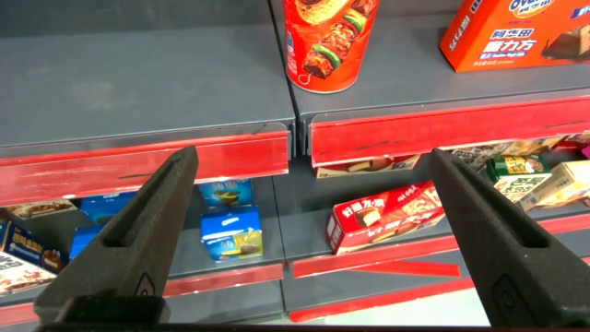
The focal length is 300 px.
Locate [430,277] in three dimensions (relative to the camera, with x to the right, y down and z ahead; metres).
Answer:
(0.326, 0.267, 0.713)

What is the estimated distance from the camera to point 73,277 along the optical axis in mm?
66

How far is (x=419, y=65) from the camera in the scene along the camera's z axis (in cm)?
28.8

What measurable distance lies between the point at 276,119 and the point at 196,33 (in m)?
0.140

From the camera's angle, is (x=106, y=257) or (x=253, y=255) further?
(x=253, y=255)

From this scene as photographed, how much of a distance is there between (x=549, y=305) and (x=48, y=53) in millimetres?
383

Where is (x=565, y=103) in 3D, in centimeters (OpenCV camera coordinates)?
(24.5, -5.6, 27.0)

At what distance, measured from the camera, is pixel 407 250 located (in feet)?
2.063

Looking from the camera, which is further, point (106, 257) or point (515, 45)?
point (515, 45)

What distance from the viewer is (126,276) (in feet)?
0.225

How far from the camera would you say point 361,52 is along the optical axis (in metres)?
0.241

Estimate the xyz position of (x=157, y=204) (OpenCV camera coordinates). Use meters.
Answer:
(-0.041, 0.012, 0.090)

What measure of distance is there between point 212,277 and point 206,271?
0.017 m

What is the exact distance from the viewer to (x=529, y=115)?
0.891ft

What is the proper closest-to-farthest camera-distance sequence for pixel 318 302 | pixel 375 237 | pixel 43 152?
pixel 43 152, pixel 375 237, pixel 318 302

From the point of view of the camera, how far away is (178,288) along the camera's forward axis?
1.868 feet

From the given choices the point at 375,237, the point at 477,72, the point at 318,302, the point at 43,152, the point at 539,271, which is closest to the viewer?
the point at 539,271

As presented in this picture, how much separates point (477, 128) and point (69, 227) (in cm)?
70.8

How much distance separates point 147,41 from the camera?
295 mm

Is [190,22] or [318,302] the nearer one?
[190,22]

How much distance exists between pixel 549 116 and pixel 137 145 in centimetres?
36.4

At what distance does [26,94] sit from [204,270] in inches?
16.24

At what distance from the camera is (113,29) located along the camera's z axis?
30.4 cm
